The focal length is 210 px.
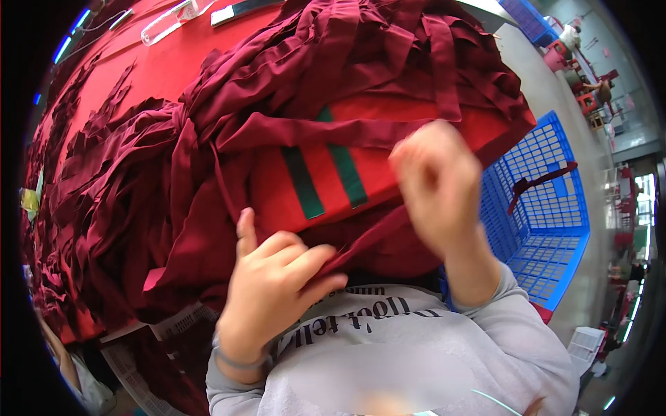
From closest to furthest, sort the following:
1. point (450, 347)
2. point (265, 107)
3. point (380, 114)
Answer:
point (450, 347)
point (265, 107)
point (380, 114)

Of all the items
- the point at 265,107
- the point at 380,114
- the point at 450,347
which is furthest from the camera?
the point at 380,114

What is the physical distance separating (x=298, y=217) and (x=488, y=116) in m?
0.363

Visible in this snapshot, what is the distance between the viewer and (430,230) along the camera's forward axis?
15.3 centimetres

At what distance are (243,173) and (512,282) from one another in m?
0.384

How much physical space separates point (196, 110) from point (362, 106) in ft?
0.682

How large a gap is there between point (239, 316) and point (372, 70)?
0.340m

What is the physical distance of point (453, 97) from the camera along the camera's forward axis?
27.3 centimetres

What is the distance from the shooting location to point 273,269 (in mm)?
162

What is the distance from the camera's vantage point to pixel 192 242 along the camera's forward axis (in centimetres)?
18.2

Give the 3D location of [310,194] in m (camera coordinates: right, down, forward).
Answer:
(-0.041, -0.021, 0.243)

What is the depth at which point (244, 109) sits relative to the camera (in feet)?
0.666

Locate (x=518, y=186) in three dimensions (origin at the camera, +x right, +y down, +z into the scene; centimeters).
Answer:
(116.1, -17.5, 108.7)

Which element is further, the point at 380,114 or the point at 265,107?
the point at 380,114

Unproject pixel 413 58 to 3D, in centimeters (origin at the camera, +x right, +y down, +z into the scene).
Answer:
(10.5, -24.3, 25.9)

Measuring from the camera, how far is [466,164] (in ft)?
0.445

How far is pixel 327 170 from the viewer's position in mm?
246

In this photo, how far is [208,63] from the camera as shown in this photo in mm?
229

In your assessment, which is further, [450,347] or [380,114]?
[380,114]

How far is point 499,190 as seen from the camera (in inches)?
42.78

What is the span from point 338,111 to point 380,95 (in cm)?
6.5

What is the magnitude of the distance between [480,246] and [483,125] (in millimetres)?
231
